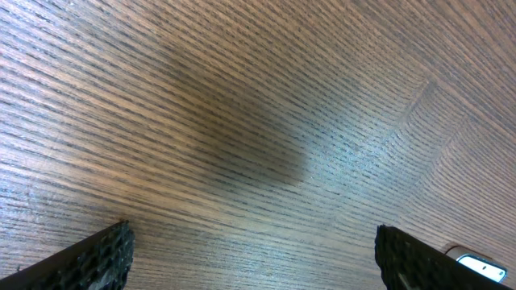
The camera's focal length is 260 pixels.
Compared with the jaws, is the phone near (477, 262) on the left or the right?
right
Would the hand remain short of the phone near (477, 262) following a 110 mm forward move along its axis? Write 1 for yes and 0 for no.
0
